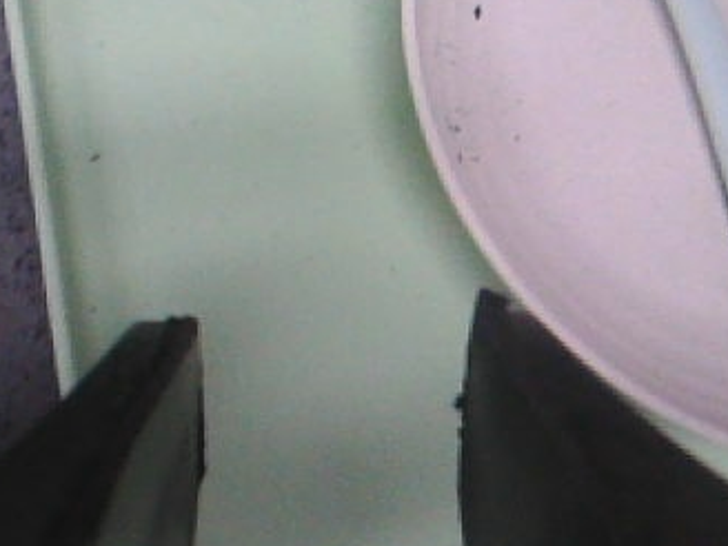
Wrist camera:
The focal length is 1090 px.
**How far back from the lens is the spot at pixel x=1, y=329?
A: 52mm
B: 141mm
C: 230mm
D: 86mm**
C

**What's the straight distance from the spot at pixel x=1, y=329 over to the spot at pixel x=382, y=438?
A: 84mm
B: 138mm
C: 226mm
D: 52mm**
A

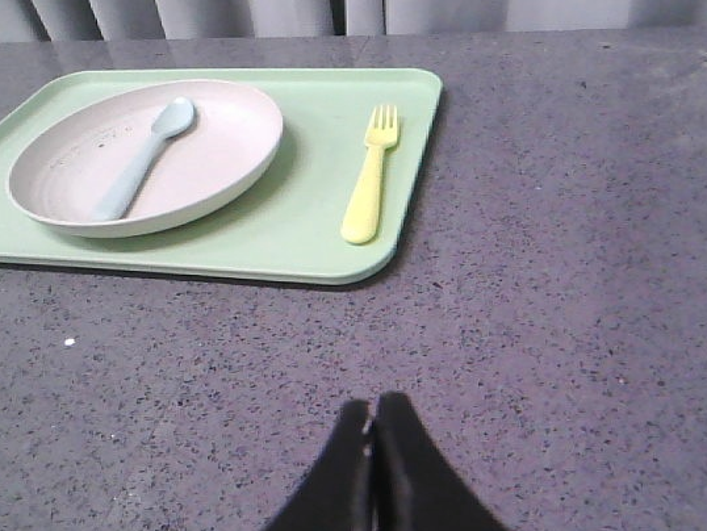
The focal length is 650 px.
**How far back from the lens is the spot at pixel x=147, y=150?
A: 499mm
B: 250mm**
A

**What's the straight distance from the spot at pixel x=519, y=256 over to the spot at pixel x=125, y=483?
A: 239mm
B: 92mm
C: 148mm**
A

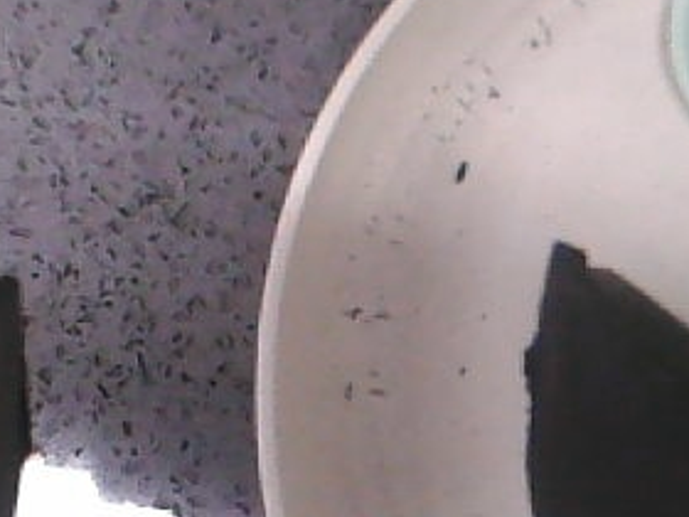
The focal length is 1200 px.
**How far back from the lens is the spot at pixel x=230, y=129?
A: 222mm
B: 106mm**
A

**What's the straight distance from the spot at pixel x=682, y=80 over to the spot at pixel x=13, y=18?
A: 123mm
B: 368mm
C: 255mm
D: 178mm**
A

